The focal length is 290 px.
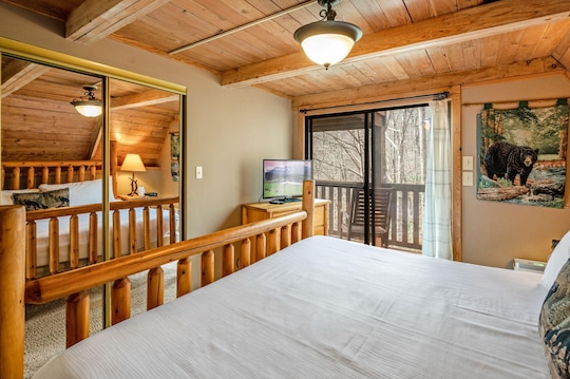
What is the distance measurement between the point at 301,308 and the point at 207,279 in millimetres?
601

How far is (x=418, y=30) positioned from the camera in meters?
1.90

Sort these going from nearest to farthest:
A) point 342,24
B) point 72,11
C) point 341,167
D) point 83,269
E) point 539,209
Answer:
point 83,269 < point 342,24 < point 72,11 < point 539,209 < point 341,167

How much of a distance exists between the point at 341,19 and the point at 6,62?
6.94 ft

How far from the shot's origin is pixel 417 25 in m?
1.91

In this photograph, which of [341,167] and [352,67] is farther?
[341,167]

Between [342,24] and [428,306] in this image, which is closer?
[428,306]

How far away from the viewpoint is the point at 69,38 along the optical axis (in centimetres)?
192

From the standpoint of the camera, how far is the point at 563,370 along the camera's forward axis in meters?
0.74

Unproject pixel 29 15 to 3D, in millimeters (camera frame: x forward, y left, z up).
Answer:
(1783, 1594, 1090)

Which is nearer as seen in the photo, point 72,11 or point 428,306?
point 428,306

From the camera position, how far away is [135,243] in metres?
2.45

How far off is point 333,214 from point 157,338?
11.8 ft

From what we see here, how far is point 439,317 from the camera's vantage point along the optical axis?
1.16 metres

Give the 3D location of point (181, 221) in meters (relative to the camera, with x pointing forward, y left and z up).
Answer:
(2.76, 0.98, -0.29)

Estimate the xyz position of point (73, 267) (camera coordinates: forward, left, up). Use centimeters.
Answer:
(211, 151, -55)

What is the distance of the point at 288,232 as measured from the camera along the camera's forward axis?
2.20 m

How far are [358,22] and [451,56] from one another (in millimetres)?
1142

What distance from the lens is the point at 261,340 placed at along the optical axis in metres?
1.02

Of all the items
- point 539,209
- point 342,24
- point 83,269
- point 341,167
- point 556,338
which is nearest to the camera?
point 556,338

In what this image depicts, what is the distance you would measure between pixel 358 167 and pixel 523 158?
5.94ft

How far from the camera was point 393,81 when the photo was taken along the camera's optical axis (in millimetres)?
3296

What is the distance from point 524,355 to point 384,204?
3.07 metres
